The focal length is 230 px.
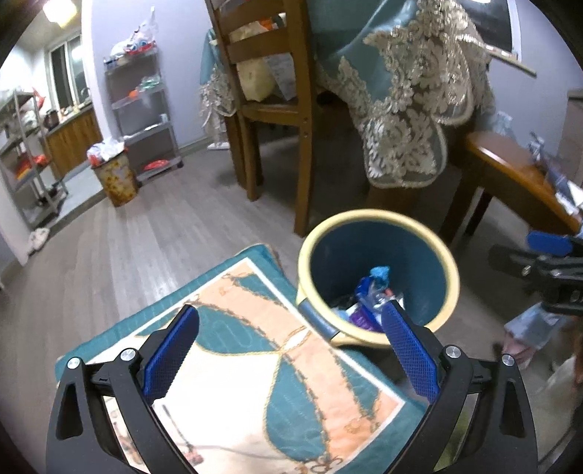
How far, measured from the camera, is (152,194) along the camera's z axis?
1082mm

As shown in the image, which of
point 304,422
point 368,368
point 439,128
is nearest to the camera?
point 304,422

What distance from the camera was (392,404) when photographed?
0.644 ft

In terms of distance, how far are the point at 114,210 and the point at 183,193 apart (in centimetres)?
49.3

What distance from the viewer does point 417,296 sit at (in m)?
0.394

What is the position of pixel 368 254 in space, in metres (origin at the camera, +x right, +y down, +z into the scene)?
(0.160, 0.036, 0.458)

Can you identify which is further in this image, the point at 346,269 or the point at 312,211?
the point at 312,211

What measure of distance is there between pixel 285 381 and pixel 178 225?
2.640 ft

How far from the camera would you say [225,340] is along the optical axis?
0.922 feet

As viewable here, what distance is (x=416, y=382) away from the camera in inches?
2.56

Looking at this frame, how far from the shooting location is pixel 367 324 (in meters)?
0.430

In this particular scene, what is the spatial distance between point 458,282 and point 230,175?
1.106 metres

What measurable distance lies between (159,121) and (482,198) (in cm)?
171.3

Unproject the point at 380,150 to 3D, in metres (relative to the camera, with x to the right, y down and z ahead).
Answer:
(0.175, -0.171, 0.400)

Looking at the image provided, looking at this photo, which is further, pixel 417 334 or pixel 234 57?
pixel 234 57

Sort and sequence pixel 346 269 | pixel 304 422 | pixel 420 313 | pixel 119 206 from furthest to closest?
pixel 119 206 → pixel 346 269 → pixel 420 313 → pixel 304 422

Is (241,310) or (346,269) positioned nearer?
(241,310)

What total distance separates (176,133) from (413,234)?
156.2 centimetres

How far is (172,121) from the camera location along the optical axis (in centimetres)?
125.1

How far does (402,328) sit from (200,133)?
1.747 metres

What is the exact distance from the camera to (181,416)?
0.197 metres

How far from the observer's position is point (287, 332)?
11.26 inches

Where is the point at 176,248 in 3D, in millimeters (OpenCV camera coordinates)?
(-420, 42, 758)
